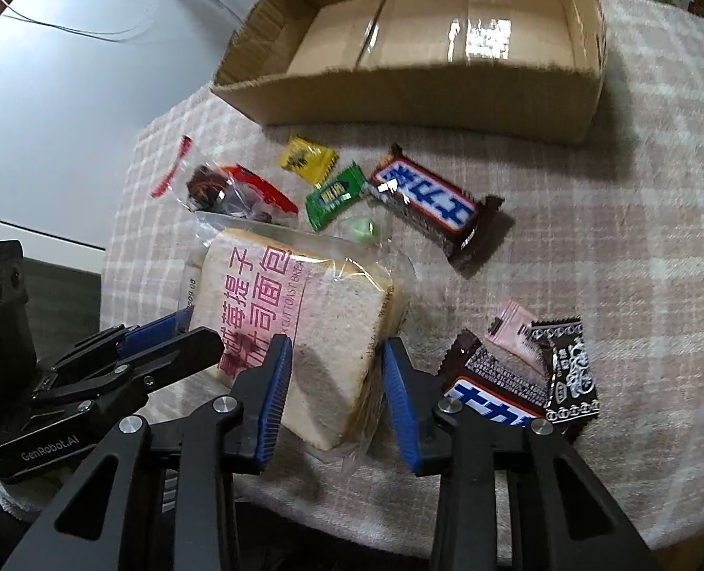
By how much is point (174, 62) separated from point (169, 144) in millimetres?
326

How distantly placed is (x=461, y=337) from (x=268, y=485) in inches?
6.64

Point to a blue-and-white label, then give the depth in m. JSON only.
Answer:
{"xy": [429, 202], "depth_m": 0.150}

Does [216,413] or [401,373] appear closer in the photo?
[216,413]

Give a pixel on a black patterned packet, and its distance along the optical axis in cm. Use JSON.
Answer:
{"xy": [567, 372], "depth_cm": 11.0}

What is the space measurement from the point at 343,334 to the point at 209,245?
3.34 inches

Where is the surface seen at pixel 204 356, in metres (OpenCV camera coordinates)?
(-0.066, 0.033, 0.130)

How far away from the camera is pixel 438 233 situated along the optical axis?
15.0 cm

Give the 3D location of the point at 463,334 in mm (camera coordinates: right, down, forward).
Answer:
(54, 24, 146)

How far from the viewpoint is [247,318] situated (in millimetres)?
141

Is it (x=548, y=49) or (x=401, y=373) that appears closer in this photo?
(x=401, y=373)

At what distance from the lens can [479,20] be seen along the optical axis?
15.6cm

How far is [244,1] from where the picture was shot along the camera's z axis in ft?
1.58

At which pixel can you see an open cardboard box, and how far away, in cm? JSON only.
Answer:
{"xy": [434, 94], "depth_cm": 13.4}

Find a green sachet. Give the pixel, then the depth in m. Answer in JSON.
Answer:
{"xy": [336, 194], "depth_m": 0.194}

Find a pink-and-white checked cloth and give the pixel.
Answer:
(614,207)

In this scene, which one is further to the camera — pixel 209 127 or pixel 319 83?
pixel 209 127

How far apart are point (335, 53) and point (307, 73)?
0.350ft

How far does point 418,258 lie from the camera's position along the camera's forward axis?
6.66 inches

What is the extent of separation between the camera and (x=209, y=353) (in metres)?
0.13

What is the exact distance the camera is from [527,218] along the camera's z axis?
145 mm

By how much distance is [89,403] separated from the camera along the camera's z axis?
0.08 m

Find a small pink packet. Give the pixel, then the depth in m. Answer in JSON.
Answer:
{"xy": [516, 330], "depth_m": 0.137}
